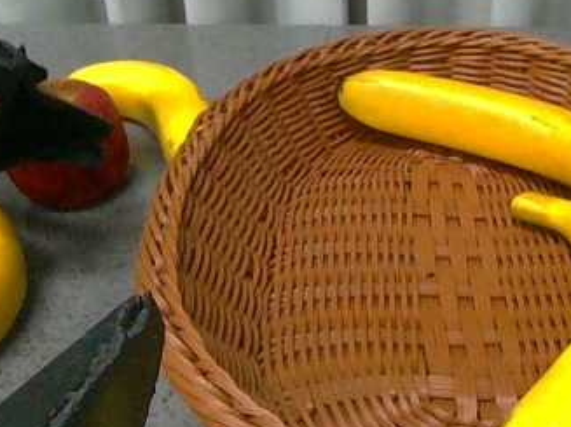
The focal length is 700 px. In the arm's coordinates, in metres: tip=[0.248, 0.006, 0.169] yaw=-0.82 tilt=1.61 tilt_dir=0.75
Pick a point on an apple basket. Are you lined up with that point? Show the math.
Apple basket: pixel (362, 309)
Going straight down, the gripper lands: below the image
Offset right in the image ≈ -0.013 m
Offset up in the image ≈ 0.161 m
Image right, in the arm's axes = (cos(yaw), sin(yaw)) = (cos(-0.82), sin(-0.82)) = (0.682, -0.731)
Image up, in the arm's axes = (-sin(yaw), cos(yaw)) = (0.731, 0.682)
Move = offset right * image right + offset up * image up = -0.013 * (0.682, -0.731) + 0.161 * (0.731, 0.682) = (0.109, 0.119) m
Target = tip + move = (0.248, 0.006) + (0.109, 0.119) = (0.357, 0.125) m
Distance to move = sqrt(0.109^2 + 0.119^2) = 0.161 m
Lined up (within 0.02 m)? 0.161 >= 0.02, so no
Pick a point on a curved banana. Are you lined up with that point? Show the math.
Curved banana: pixel (526, 133)
Going straight down, the gripper lands: below the image
Offset right in the image ≈ 0.076 m
Offset up in the image ≈ 0.257 m
Image right, in the arm's axes = (cos(yaw), sin(yaw)) = (cos(-0.82), sin(-0.82)) = (0.682, -0.731)
Image up, in the arm's axes = (-sin(yaw), cos(yaw)) = (0.731, 0.682)
Move = offset right * image right + offset up * image up = 0.076 * (0.682, -0.731) + 0.257 * (0.731, 0.682) = (0.240, 0.120) m
Target = tip + move = (0.248, 0.006) + (0.240, 0.120) = (0.488, 0.126) m
Distance to move = sqrt(0.240^2 + 0.120^2) = 0.268 m
Lined up (within 0.02 m)? 0.268 >= 0.02, so no
